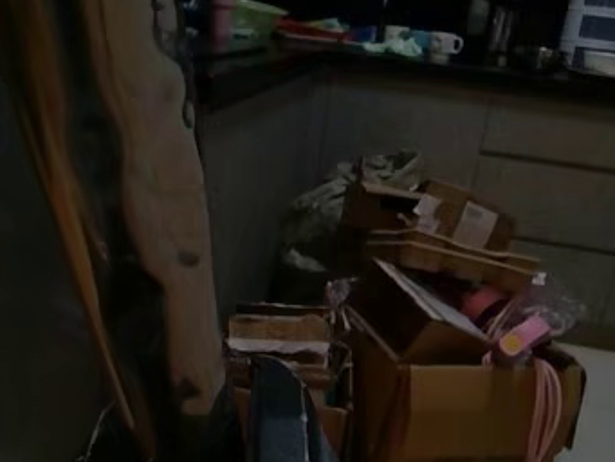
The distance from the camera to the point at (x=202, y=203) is 3 in.
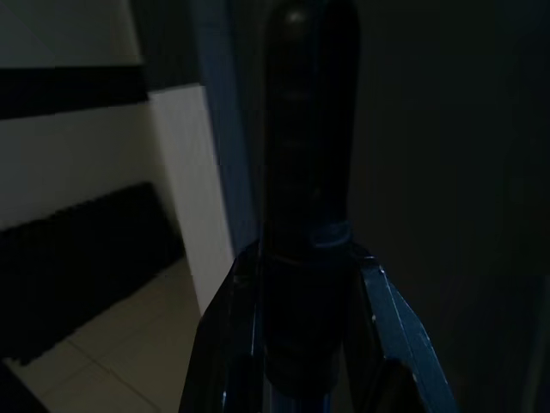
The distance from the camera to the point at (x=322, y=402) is 4 in.
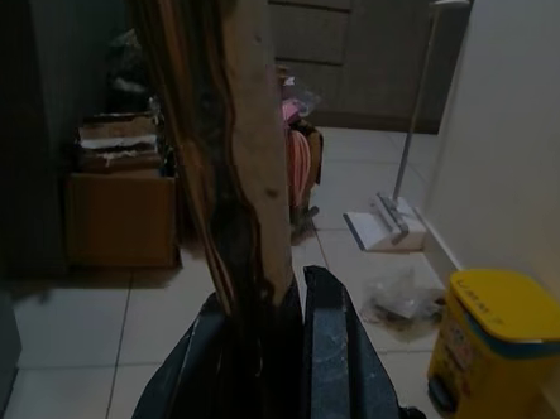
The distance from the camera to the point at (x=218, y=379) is 3 in.
